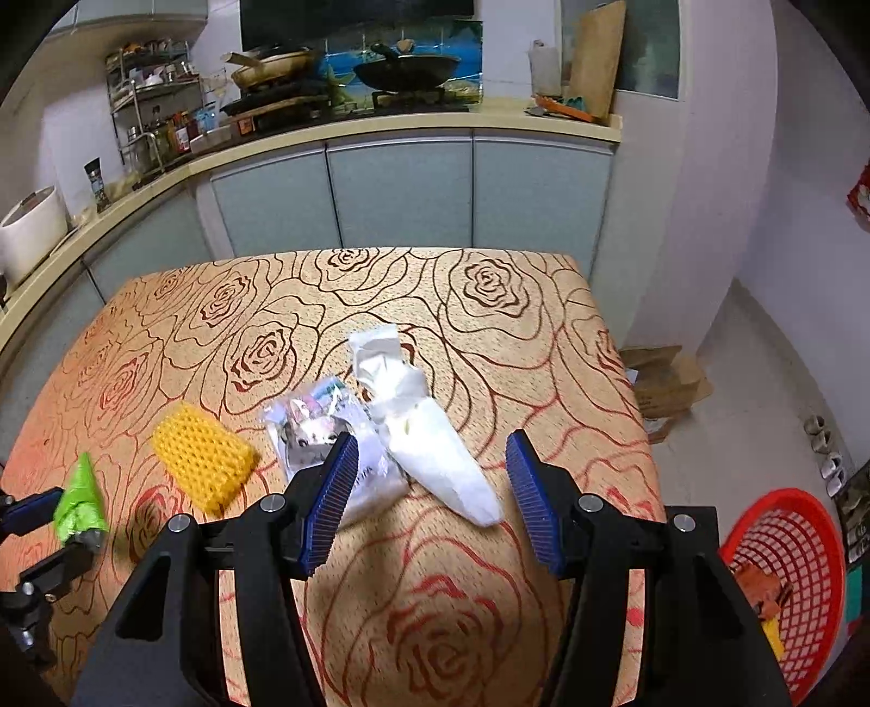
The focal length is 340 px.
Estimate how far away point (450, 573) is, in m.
0.126
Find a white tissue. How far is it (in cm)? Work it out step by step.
Location: (418, 433)
Edge pixels: (388, 450), (446, 415)
Apparent size = sqrt((446 - 388)**2 + (450 - 415)**2) = 68 px
Real size ~ 2.8 cm
Distance from the camera = focal length * real size / apparent size = 340 * 2.8 / 68 = 14.0 cm
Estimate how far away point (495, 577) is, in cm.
12.3
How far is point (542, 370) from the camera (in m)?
0.207
